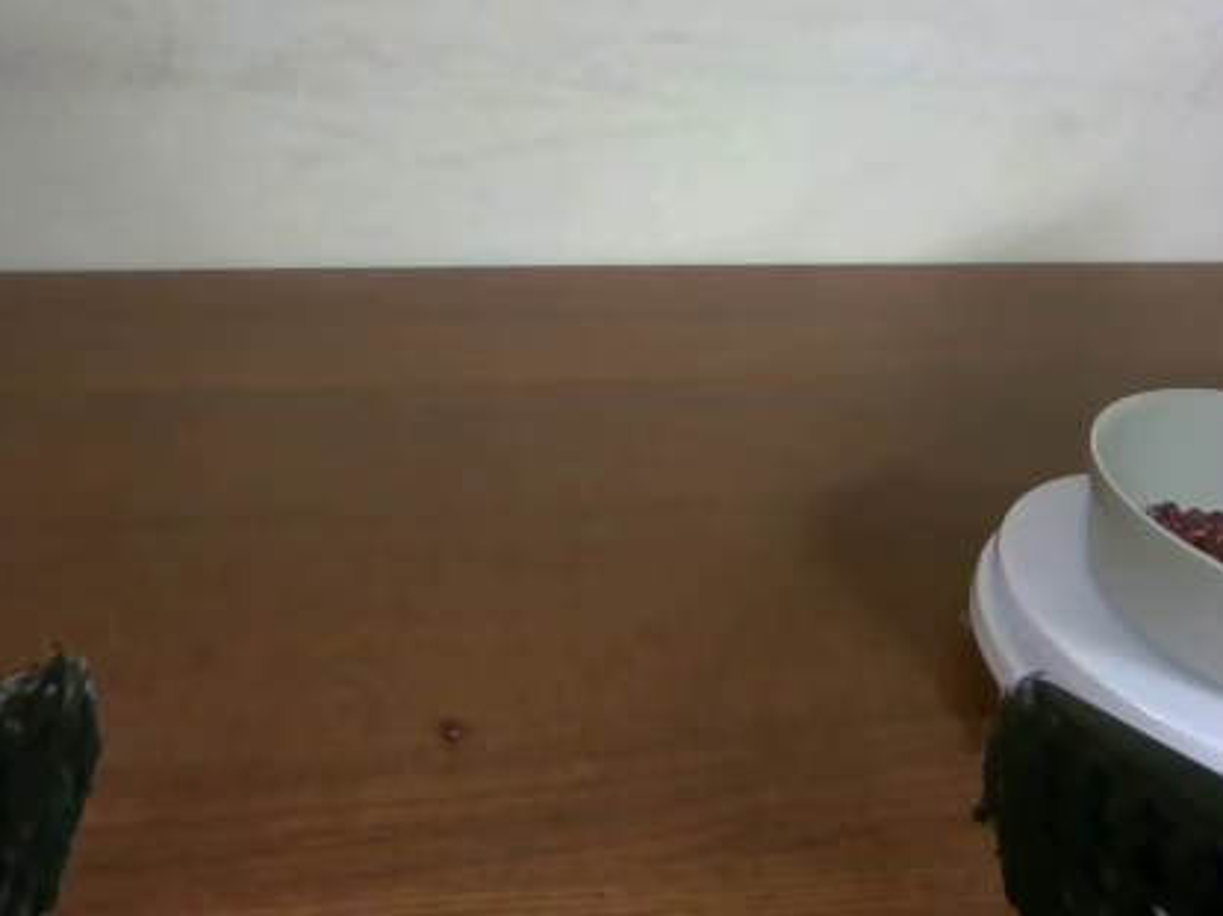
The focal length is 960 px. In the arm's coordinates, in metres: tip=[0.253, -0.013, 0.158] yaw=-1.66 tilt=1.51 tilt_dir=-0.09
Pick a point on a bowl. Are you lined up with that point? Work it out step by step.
Bowl: pixel (1209, 449)
Where the gripper would land if lowered vertically: below the picture
Error right in the picture ≈ 0.234 m
Error up in the picture ≈ 0.218 m
Picture right, in the arm's axes = (cos(yaw), sin(yaw)) = (cos(-1.66), sin(-1.66)) = (-0.089, -0.996)
Picture up, in the arm's axes = (-sin(yaw), cos(yaw)) = (0.996, -0.089)
Move = error right · picture right + error up · picture up = 0.234 · (-0.089, -0.996) + 0.218 · (0.996, -0.089) = (0.196, -0.252) m
Goal = tip + move = (0.253, -0.013) + (0.196, -0.252) = (0.449, -0.265) m
Distance to move = √(0.196² + (-0.252)²) = 0.319 m
Lined up (within 0.02 m)? 0.319 ≥ 0.02, so no
